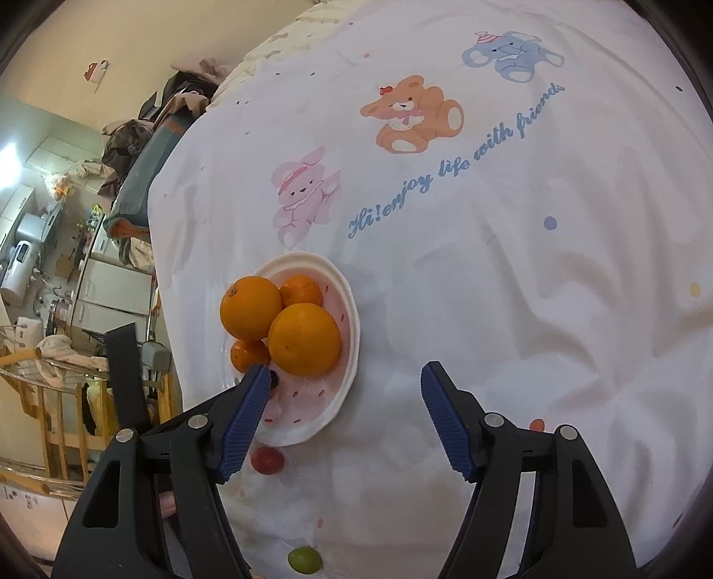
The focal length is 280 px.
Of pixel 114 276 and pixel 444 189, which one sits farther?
pixel 114 276

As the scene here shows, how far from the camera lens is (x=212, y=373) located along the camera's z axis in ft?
1.09

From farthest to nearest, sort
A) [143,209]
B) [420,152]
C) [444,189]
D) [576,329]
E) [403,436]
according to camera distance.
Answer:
[143,209] > [420,152] > [444,189] > [403,436] > [576,329]

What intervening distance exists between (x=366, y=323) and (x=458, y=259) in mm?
91

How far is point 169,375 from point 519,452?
5.507ft

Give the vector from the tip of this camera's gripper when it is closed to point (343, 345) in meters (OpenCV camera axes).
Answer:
(-0.003, 0.006, 0.104)

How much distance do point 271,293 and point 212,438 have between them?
18.4cm

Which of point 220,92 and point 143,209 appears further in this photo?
point 220,92

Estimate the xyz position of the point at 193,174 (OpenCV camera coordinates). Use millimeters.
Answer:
(-353, -283, 521)

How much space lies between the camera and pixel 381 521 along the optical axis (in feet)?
0.53

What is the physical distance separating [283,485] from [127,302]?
268.1cm

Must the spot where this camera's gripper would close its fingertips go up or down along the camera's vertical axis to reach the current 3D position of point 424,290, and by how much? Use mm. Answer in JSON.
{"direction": "up", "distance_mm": 41}

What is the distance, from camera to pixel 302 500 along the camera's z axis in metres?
0.21

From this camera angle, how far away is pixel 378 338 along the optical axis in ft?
0.71

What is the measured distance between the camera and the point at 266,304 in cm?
23.7

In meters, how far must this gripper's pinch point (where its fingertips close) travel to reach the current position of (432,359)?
0.08

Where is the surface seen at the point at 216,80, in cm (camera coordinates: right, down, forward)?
(-59.3, -98.6, 86.1)

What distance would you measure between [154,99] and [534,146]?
62.17 inches

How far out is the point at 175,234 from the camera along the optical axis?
1.491 feet

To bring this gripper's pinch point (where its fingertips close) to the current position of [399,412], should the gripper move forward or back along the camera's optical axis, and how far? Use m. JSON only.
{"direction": "forward", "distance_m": 0.061}

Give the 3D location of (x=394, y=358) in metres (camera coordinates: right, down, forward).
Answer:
(0.037, 0.048, 0.204)

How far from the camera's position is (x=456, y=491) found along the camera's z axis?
141mm

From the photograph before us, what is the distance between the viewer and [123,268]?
81.66 inches

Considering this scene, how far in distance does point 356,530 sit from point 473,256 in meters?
0.24

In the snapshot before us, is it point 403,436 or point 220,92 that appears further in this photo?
point 220,92

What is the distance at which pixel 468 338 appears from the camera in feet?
0.57

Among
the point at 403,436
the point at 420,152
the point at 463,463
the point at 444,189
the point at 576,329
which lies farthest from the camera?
the point at 420,152
